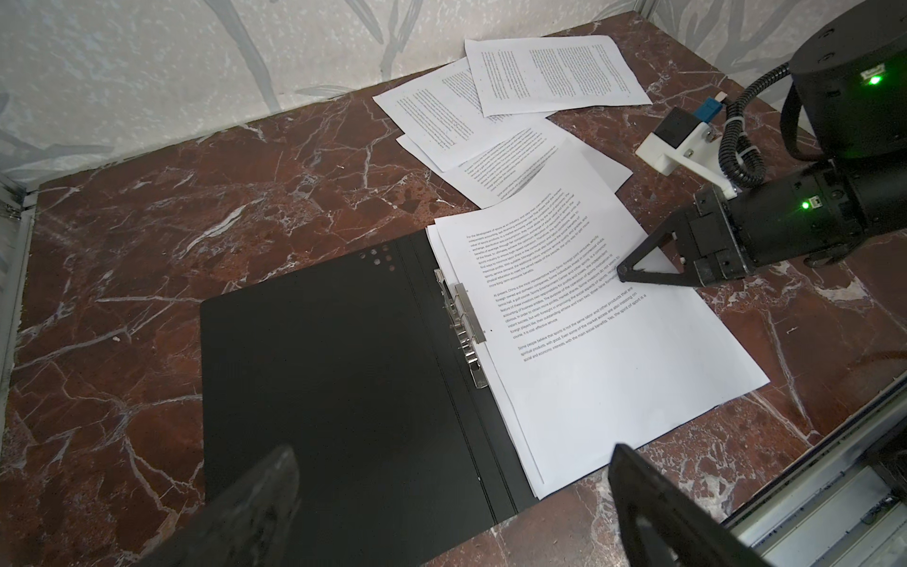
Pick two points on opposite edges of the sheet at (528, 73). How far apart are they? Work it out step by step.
Real size ≈ 29.2 cm
Edges: (474, 78), (628, 66)
Apparent size = √((628 − 474)² + (78 − 66)²) = 154 px
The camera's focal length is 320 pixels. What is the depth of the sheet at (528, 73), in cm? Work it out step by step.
Distance from the camera = focal length × real size / apparent size = 320 × 29.2 / 154 = 60.7 cm
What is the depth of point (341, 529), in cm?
27.5
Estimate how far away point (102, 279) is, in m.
0.384
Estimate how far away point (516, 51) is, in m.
0.612
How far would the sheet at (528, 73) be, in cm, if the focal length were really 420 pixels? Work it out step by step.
Distance from the camera = focal length × real size / apparent size = 420 × 29.2 / 154 = 79.6 cm
